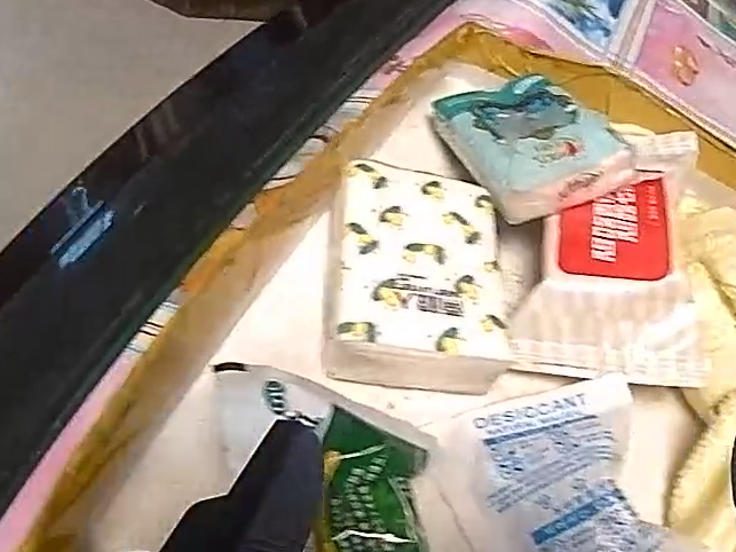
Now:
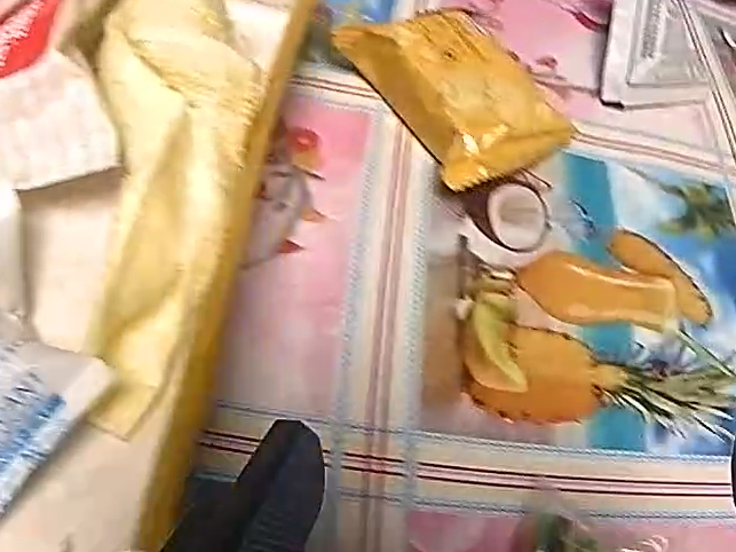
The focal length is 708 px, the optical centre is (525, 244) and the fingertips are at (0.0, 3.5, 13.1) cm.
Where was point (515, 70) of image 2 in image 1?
out of view
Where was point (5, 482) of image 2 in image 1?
out of view
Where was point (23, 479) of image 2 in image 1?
out of view
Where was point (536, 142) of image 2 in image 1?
out of view
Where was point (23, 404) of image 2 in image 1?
out of view
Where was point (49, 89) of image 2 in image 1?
[662, 304]
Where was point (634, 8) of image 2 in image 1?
out of view
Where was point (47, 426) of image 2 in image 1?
out of view
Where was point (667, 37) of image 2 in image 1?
out of view
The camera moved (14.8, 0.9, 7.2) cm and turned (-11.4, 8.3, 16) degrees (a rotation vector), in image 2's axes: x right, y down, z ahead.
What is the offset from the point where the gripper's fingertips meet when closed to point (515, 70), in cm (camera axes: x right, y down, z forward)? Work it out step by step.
Match in image 1: out of view, so can't triangulate
Depth ≈ 26.1 cm
Right of the camera = (x - centre x) × depth / focal length = (515 - 525) × 26.1 / 708 = -0.4 cm
Down from the camera = (y - centre y) × depth / focal length = (70 - 244) × 26.1 / 708 = -6.4 cm
Offset = (right, down, depth) - fingertips = (-0.4, -6.4, 26.1) - (0.0, 3.5, 13.1) = (-0.4, -9.9, 13.0) cm
Would the fingertips close on that exact spot? no
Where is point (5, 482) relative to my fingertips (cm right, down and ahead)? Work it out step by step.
Match in image 1: out of view, so can't triangulate
Depth ≈ 12.6 cm
Right of the camera ≈ -12.3 cm
Down from the camera ≈ 5.6 cm
Offset = (right, down, depth) - fingertips = (-12.3, 5.6, 12.6) - (0.0, 3.5, 13.1) = (-12.3, 2.1, -0.5) cm
Would the fingertips close on that exact spot? no
